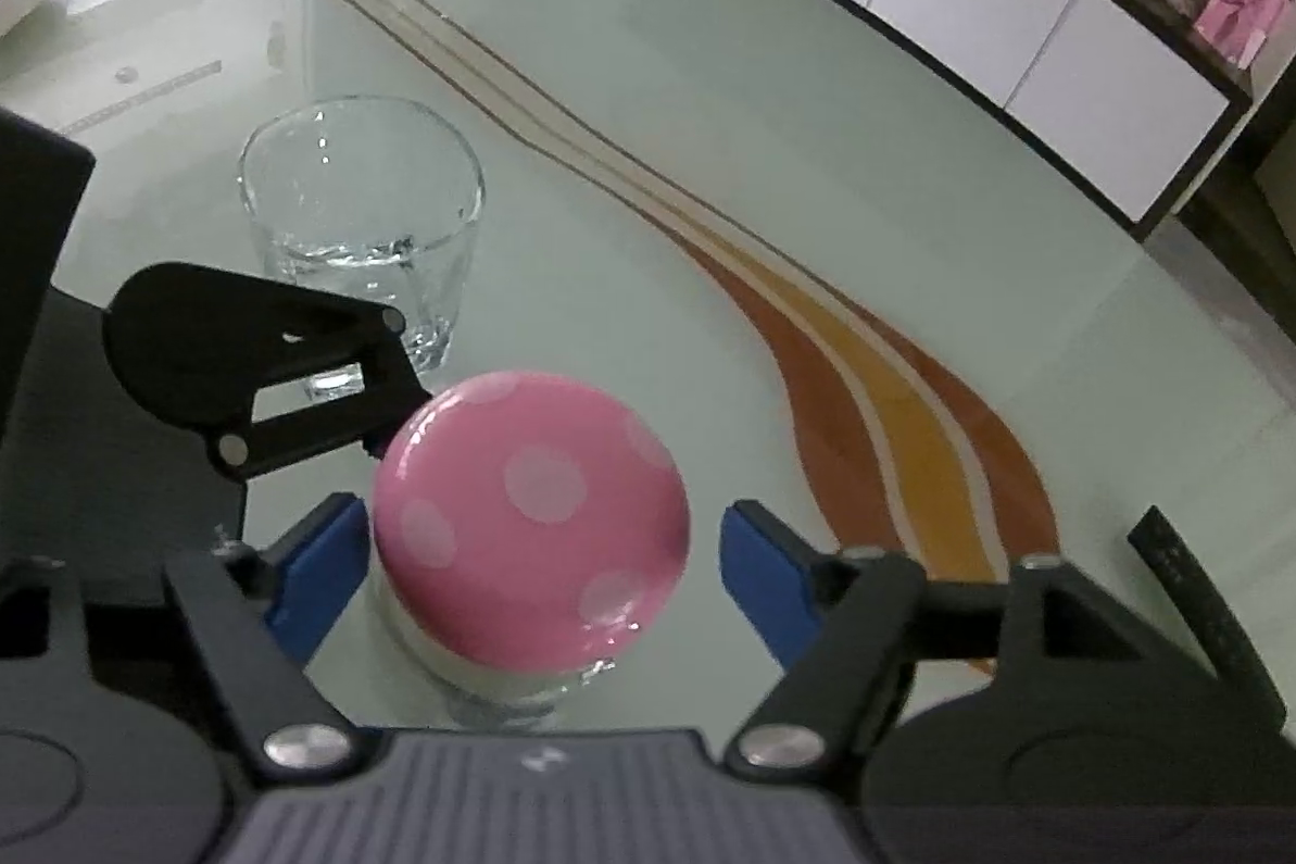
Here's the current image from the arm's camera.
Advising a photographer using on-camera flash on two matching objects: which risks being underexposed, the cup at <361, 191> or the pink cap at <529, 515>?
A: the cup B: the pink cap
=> A
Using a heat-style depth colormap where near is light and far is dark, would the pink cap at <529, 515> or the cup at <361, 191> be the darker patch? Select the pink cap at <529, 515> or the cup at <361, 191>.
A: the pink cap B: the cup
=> B
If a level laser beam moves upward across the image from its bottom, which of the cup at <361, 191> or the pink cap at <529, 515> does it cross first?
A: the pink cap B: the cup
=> A
